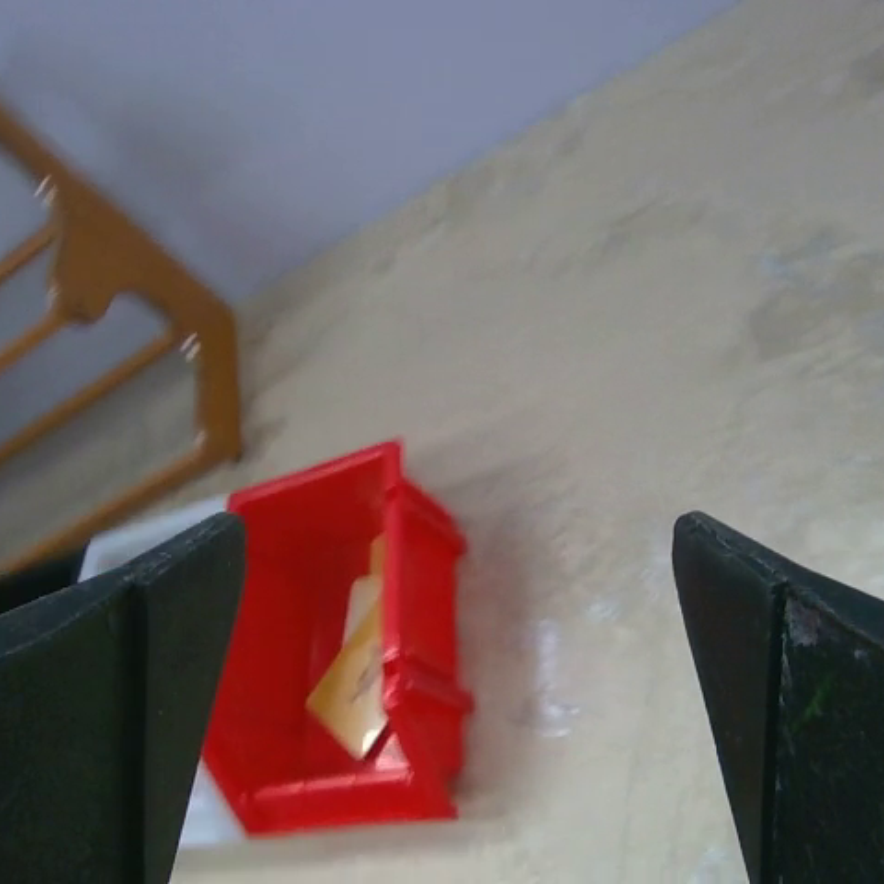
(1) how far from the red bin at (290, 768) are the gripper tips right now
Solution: 30.1 centimeters in a straight line.
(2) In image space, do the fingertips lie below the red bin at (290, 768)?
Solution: No.
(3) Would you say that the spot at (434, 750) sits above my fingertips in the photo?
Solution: No.
